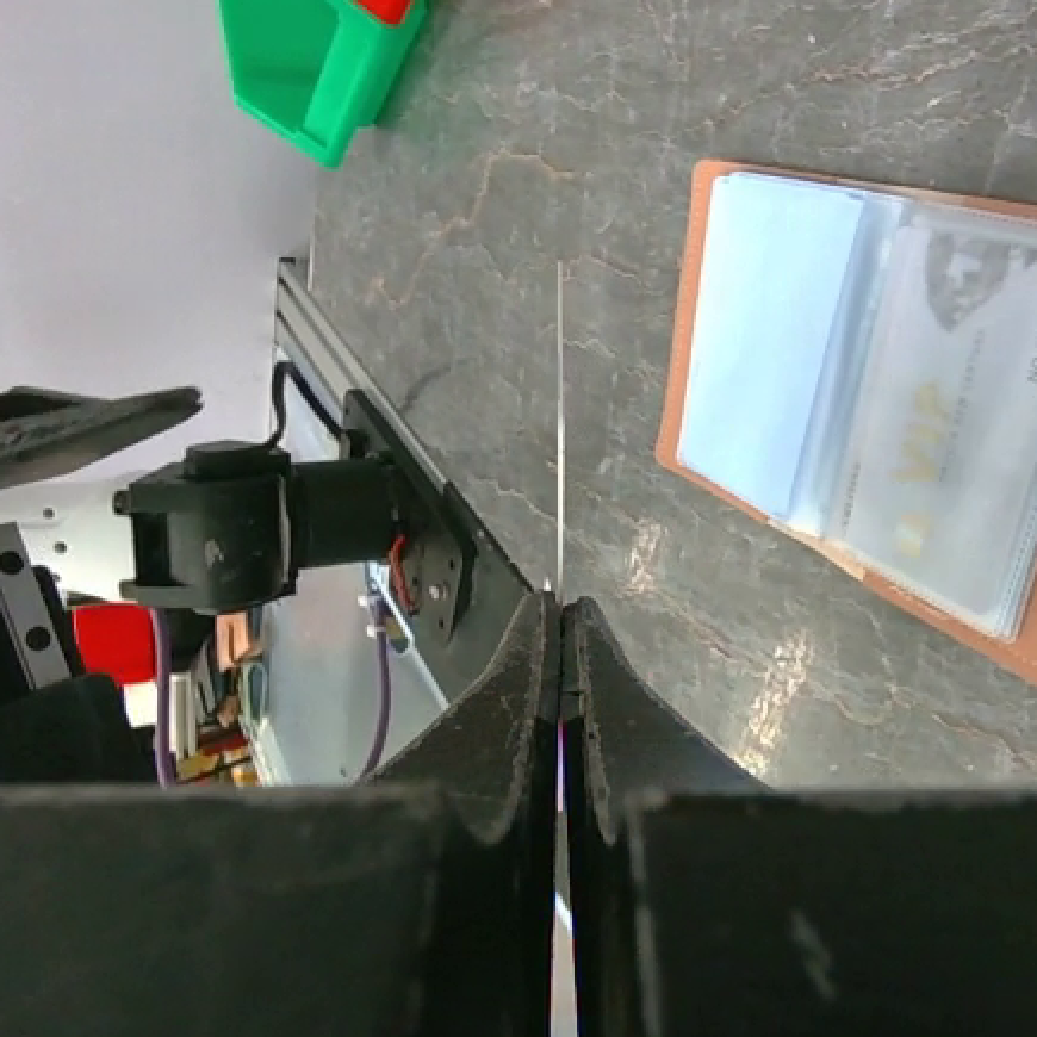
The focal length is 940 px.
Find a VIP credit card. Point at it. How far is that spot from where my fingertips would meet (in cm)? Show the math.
Where the fingertips would meet: pixel (559, 614), depth ≈ 14.9 cm
VIP credit card: pixel (961, 423), depth ≈ 22.5 cm
Ahead = object depth - fingertip depth = 22.5 - 14.9 = 7.6 cm
Right of the fingertips ≈ 9.6 cm
Down from the fingertips ≈ -3.7 cm
Total distance = √(ahead² + right² + down²) = √(7.6² + 9.6² + (-3.7)²) = 12.8 cm
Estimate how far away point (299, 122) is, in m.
0.54
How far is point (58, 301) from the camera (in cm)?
70.7
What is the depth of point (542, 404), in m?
0.42
